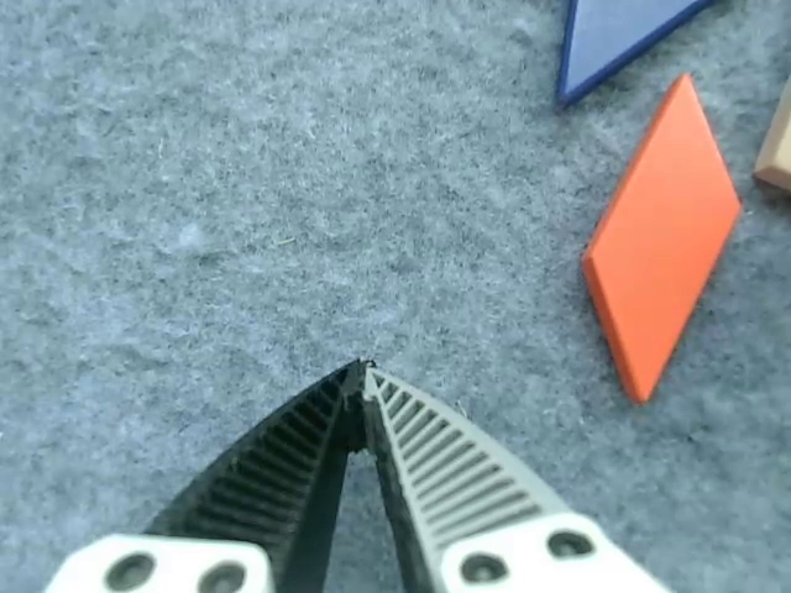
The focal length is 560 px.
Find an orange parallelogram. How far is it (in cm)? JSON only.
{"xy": [658, 241], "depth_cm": 12.4}
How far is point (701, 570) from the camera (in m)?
0.13
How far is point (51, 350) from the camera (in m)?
0.14
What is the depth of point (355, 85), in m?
0.14
